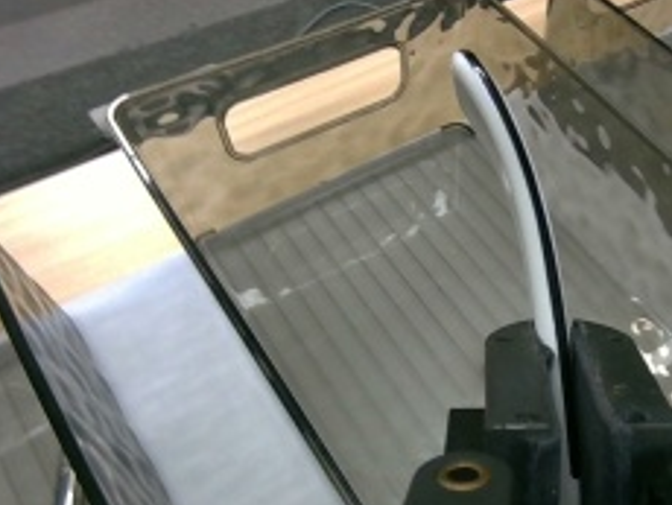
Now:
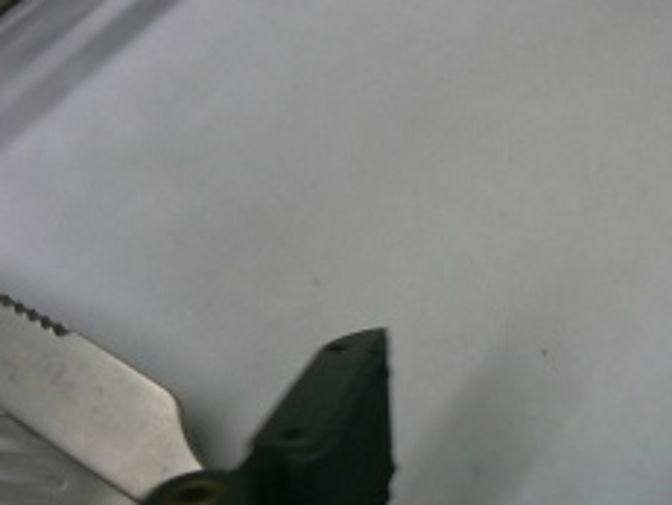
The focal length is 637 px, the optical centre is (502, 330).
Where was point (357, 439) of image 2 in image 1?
on the gripper
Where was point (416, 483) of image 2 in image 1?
out of view
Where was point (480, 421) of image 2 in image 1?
out of view
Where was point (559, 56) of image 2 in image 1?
out of view
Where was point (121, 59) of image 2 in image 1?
out of view
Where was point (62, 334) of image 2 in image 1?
out of view
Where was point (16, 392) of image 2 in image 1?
out of view
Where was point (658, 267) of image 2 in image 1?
out of view
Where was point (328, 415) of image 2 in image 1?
on the gripper
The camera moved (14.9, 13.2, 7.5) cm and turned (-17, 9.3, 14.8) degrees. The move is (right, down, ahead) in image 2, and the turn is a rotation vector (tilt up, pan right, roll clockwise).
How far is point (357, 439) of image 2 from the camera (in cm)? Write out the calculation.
Match in image 1: it moves with the camera, so can't triangulate
Estimated depth ≈ 7.9 cm
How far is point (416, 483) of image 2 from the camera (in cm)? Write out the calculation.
Match in image 1: out of view, so can't triangulate
Estimated depth ≈ 13.9 cm
